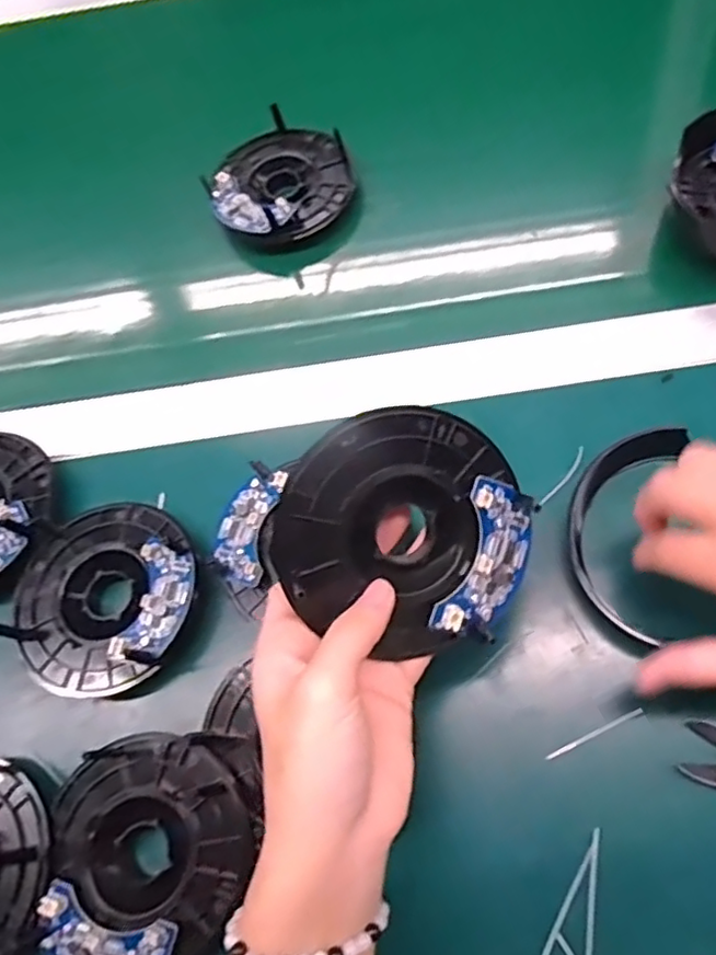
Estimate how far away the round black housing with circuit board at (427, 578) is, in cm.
27.2
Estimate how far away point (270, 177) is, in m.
0.456
